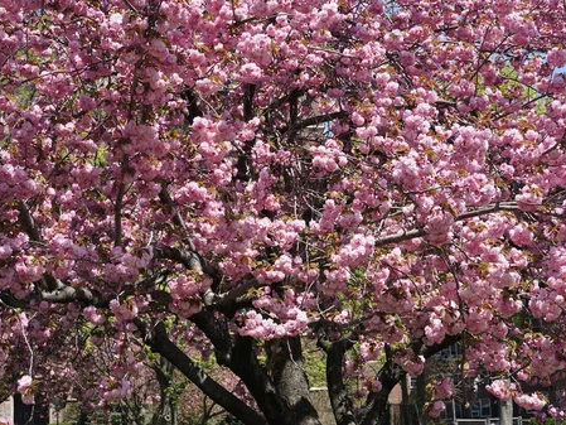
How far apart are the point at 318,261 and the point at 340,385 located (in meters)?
2.75

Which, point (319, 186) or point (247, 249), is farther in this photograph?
point (319, 186)

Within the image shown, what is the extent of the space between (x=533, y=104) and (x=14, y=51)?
21.3 ft

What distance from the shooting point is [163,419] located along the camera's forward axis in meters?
18.4

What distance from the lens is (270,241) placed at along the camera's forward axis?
742cm

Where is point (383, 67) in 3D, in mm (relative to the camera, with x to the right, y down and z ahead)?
(1042, -1498, 8765)

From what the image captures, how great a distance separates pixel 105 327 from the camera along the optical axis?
8523 mm

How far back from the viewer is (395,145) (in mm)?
7176

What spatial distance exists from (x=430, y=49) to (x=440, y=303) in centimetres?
303

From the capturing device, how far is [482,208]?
285 inches

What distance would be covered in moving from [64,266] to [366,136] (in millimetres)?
2996

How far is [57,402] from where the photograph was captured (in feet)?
59.4

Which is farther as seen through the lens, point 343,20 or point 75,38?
point 343,20

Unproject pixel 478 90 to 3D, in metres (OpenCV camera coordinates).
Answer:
(2.45, -1.54, 10.64)

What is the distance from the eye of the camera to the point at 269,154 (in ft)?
26.1

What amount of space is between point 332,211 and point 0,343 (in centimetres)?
296

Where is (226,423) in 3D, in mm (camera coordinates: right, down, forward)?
(-2027, 7523, 30361)

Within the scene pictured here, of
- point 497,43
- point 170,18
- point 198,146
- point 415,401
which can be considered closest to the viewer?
point 170,18

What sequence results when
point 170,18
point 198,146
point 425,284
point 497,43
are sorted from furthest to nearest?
1. point 497,43
2. point 425,284
3. point 198,146
4. point 170,18

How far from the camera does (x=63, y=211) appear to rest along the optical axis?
9.28 m

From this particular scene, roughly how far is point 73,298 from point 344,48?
160 inches

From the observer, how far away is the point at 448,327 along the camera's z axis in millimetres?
7566

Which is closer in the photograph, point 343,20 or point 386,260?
point 386,260
